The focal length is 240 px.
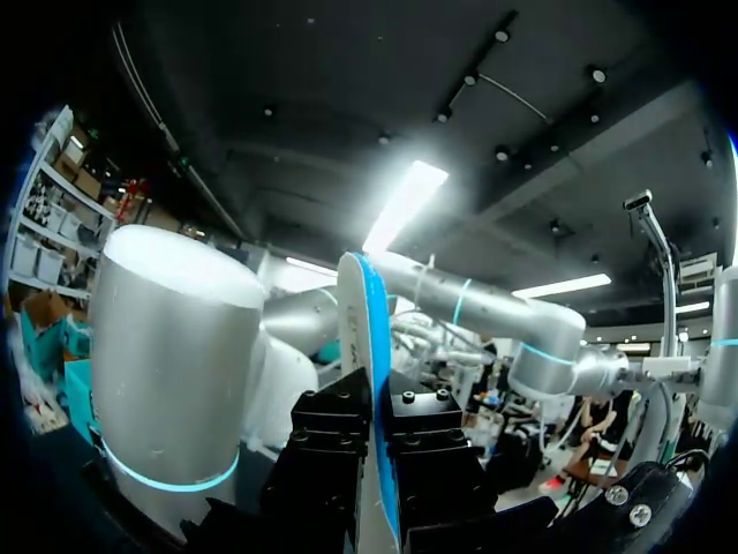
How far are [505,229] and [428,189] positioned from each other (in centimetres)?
161.9

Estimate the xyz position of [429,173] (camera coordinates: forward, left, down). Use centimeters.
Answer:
(174.3, -41.5, -86.4)

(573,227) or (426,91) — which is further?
(573,227)

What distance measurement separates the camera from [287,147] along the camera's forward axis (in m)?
2.592

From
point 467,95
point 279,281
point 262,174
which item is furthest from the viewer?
point 279,281

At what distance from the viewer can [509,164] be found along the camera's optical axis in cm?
201.8

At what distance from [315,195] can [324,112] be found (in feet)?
5.361

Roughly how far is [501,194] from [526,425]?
2281 mm

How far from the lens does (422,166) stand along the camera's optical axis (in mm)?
1711

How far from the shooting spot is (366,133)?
86.96 inches

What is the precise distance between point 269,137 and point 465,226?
2752 millimetres

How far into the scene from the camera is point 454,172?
241.3 cm

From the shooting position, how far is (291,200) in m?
3.855

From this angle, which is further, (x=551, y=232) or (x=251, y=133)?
(x=551, y=232)

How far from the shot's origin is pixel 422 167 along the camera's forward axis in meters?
1.717

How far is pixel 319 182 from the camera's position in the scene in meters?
3.221

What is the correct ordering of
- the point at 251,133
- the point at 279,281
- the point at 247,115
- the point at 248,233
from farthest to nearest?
1. the point at 279,281
2. the point at 248,233
3. the point at 251,133
4. the point at 247,115

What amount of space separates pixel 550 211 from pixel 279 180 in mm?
3894

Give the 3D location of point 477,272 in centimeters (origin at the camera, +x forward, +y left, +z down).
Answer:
(439.8, -194.3, -21.6)

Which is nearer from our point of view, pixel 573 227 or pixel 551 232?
pixel 573 227

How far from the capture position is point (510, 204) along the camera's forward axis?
2188 mm

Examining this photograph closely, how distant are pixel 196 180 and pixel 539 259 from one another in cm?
564.9

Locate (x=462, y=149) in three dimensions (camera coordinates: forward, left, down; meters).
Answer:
(2.074, -0.868, -1.351)
